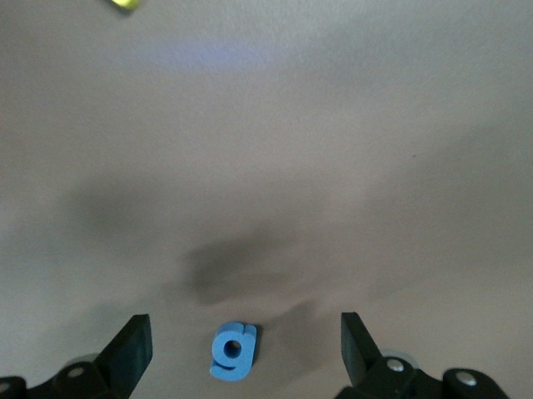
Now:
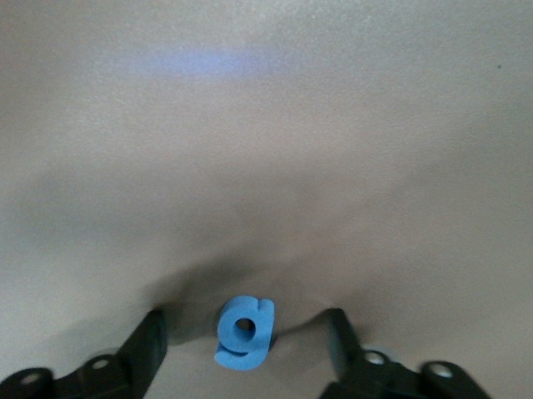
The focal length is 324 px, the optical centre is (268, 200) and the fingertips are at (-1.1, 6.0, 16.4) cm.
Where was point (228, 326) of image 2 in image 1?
[220, 346]
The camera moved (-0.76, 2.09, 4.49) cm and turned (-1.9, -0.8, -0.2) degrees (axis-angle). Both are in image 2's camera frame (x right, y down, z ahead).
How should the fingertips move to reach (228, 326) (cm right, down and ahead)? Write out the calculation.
Match in image 1: (220, 346)
Lens distortion: small
With the camera's turn undone = (220, 346) rotated by (1.9, 0.8, 0.2) degrees = (225, 333)
Disparity in y = 333 − 326 = 7 px, too small to triangulate
Depth ≈ 13.7 cm
Right of the camera = (x − centre x) × depth ÷ focal length = (228 − 268) × 13.7 ÷ 324 = -1.7 cm
Down from the camera = (y − centre y) × depth ÷ focal length = (326 − 200) × 13.7 ÷ 324 = 5.3 cm
From the fingertips = (right, down, depth) − fingertips = (-1.7, 5.3, 13.7) − (-1.1, 6.0, 16.4) = (-0.6, -0.7, -2.7) cm
Between the fingers? maybe
